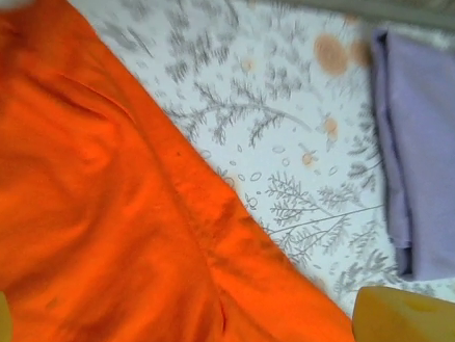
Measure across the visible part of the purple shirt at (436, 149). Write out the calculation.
Actual size ≈ 22.0 cm
Opposite edges: (436, 49), (436, 279)
Apparent size = 279 - 49 = 230 px
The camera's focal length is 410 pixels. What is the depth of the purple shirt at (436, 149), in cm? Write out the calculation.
Distance from the camera = focal length * actual size / apparent size = 410 * 22.0 / 230 = 39.2 cm
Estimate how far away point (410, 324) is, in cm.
7.2
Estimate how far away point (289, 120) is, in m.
0.319
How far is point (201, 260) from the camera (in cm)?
25.4
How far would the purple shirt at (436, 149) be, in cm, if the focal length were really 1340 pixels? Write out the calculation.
Distance from the camera = focal length * actual size / apparent size = 1340 * 22.0 / 230 = 128.2 cm
